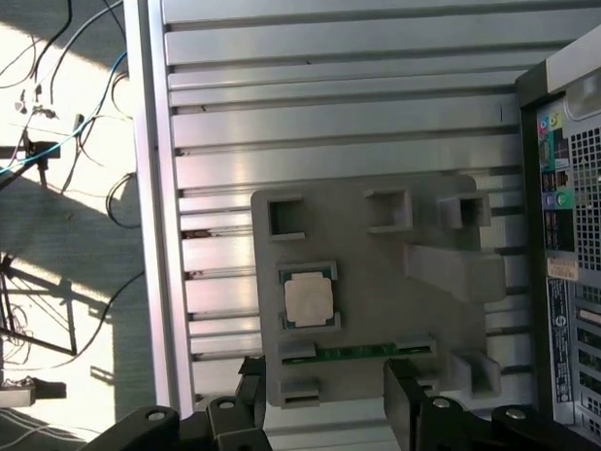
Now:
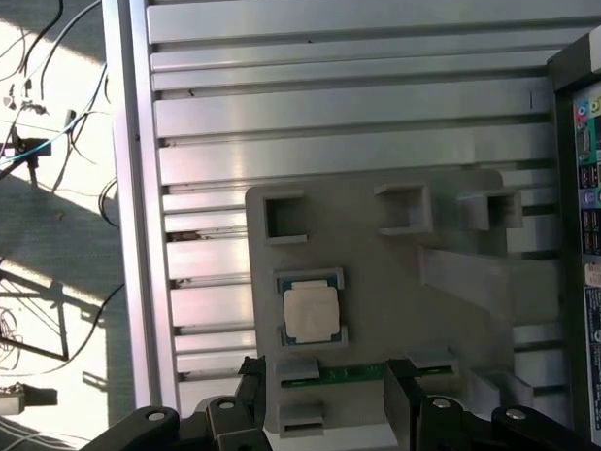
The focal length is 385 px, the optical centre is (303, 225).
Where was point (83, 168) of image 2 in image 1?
[90, 170]
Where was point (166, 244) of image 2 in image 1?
[181, 241]
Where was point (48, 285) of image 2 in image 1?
[57, 282]
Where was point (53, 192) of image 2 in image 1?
[62, 193]
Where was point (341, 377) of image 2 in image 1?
[335, 356]
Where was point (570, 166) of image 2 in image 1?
[534, 173]
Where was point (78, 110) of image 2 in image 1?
[86, 114]
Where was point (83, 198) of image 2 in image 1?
[90, 199]
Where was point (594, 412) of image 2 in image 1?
[555, 388]
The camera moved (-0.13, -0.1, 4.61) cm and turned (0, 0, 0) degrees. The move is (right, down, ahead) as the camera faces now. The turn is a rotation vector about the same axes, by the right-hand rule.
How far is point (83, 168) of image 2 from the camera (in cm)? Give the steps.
In image 1: (90, 170)
Lens distortion: small
Without the rotation = (90, 170) rotated by (0, 0, 0) degrees = (90, 170)
Disparity in x = 90 - 83 = 7 px, too small to triangulate
Estimated depth ~ 113.1 cm
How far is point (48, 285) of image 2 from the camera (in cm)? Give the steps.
In image 1: (57, 282)
Lens distortion: small
Without the rotation = (57, 282) rotated by (0, 0, 0) degrees = (57, 282)
Disparity in x = 57 - 48 = 9 px, too small to triangulate
Estimated depth ~ 113.7 cm
